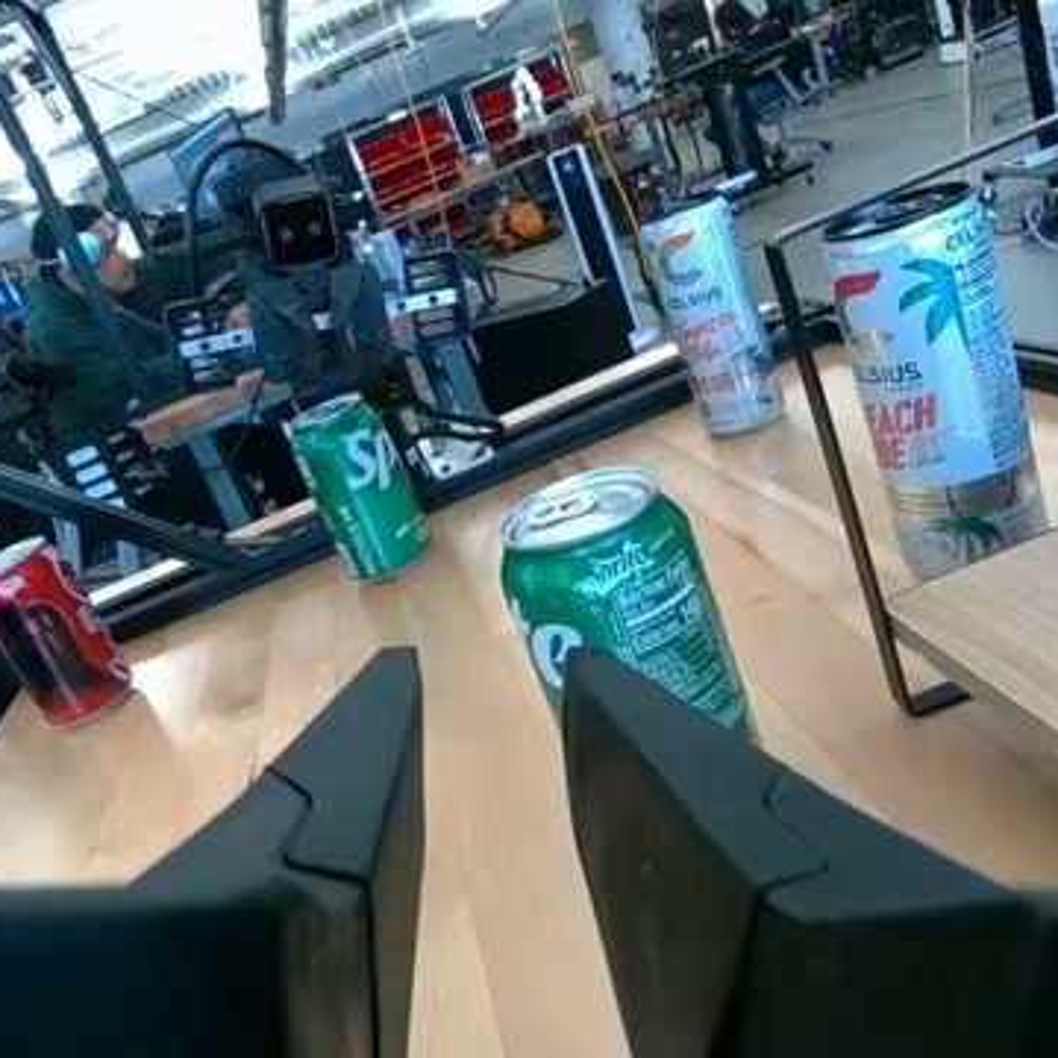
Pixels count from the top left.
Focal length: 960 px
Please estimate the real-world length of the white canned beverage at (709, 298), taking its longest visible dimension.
Maybe 5.9 inches.
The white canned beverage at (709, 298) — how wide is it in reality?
Maybe 2.1 inches.
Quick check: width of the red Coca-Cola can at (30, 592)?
Looks like 2.4 inches.
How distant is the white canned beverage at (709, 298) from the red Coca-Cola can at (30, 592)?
Just about 18.9 inches.
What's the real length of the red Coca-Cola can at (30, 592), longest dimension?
Probably 4.9 inches.
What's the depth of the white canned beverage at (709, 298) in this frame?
24.2 inches or so.
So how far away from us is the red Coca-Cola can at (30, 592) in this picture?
24.3 inches.
